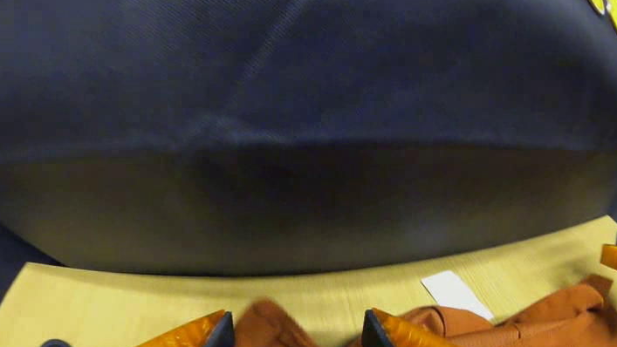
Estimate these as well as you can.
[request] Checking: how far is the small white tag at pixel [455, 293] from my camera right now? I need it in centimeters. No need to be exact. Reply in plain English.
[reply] From the lens, the small white tag at pixel [455, 293] is about 22cm away.
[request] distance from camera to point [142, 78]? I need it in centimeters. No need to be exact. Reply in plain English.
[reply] Seen from the camera, point [142, 78] lies at a depth of 11cm.
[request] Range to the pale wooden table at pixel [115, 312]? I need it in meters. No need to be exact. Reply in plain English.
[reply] The pale wooden table at pixel [115, 312] has a depth from the camera of 0.18m.
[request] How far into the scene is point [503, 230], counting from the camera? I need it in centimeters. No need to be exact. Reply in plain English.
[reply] The range from the camera to point [503, 230] is 24cm.
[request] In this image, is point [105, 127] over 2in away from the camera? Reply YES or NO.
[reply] YES
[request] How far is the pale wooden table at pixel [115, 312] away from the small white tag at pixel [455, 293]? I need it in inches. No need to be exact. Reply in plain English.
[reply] The estimated distance from the small white tag at pixel [455, 293] to the pale wooden table at pixel [115, 312] is 13in.
